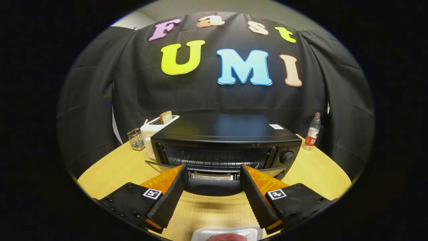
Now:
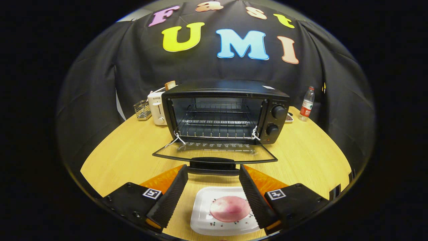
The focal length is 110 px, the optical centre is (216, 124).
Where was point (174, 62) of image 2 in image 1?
[172, 86]
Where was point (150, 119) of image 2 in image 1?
[145, 151]
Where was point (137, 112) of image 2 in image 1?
[132, 140]
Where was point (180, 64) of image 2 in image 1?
[178, 90]
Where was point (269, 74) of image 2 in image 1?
[271, 100]
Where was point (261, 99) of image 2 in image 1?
[268, 147]
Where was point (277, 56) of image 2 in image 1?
[280, 79]
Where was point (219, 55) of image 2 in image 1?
[220, 80]
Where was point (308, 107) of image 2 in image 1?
[314, 136]
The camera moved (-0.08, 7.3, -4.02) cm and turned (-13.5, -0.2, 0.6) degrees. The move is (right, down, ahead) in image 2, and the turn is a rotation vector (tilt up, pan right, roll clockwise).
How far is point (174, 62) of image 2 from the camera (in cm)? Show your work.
In image 1: (172, 86)
Lens distortion: too large to triangulate
Estimated depth ~ 60.9 cm
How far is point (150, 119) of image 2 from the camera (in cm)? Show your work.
In image 1: (145, 151)
Lens distortion: too large to triangulate
Estimated depth ~ 50.2 cm
